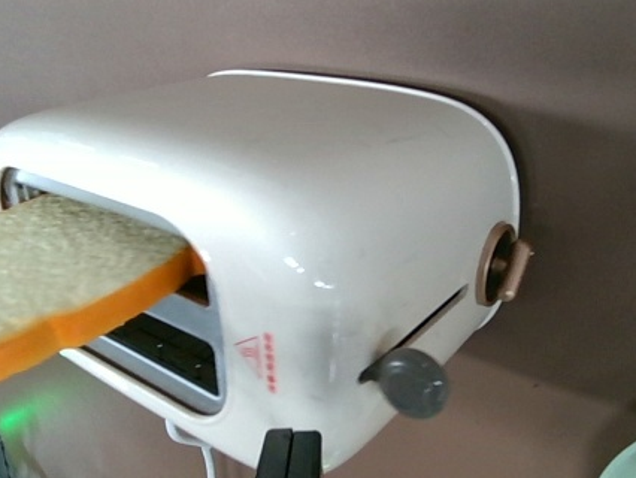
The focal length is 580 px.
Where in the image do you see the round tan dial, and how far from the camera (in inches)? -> (503, 265), 10.1 inches
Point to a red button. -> red button not found
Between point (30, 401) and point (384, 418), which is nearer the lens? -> point (384, 418)
